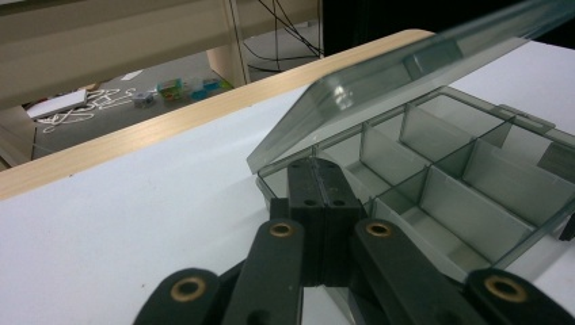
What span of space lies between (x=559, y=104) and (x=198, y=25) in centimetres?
152.3

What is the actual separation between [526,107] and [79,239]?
17.17 inches

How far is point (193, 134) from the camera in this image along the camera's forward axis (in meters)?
0.325

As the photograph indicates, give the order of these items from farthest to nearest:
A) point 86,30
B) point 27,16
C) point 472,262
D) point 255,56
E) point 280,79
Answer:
1. point 255,56
2. point 86,30
3. point 27,16
4. point 280,79
5. point 472,262

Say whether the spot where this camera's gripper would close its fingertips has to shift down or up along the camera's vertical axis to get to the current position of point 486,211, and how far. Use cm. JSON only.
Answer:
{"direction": "down", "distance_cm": 2.2}

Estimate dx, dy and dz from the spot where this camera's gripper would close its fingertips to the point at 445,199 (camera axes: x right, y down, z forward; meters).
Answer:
(0.094, 0.018, 0.079)

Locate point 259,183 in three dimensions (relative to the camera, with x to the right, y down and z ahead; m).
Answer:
(-0.018, 0.015, 0.203)

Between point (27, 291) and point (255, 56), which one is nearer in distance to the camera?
point (27, 291)

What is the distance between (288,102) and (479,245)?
0.247 meters

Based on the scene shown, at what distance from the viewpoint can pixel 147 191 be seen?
0.263 meters

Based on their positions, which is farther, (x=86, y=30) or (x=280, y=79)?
(x=86, y=30)

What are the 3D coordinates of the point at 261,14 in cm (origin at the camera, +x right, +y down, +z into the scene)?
(-13.2, -78.7, 155.7)

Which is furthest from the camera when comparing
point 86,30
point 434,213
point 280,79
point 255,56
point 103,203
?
point 255,56

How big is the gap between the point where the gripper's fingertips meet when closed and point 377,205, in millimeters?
78

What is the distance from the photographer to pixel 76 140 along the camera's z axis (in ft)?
5.276

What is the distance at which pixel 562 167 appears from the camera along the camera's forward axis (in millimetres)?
207

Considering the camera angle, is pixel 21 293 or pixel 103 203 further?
pixel 103 203

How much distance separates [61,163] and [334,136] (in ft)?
1.053

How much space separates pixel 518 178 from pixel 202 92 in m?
1.882

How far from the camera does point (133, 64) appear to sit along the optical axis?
1433 millimetres

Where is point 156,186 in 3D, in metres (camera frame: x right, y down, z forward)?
(-0.118, 0.022, 0.267)

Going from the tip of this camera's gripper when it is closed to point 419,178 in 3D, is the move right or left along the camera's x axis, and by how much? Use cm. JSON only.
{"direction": "right", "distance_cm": 7.8}

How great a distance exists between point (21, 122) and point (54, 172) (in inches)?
67.40

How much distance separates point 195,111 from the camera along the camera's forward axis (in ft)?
1.330

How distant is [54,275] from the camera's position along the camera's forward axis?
0.204 metres

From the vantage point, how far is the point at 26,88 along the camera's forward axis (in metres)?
1.247

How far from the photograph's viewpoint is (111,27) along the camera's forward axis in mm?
1297
